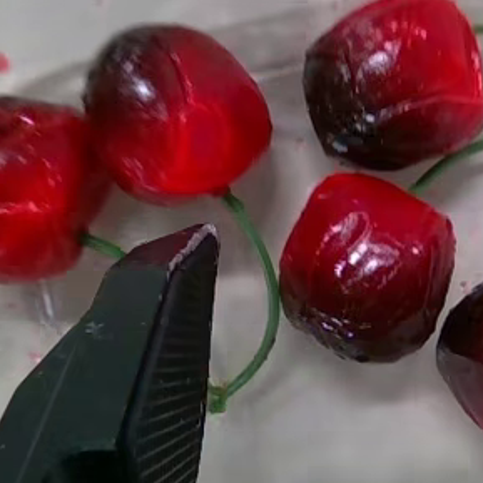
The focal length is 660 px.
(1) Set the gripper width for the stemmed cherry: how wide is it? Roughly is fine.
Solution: 3 cm
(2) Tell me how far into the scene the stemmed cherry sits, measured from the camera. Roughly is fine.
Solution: 11 cm
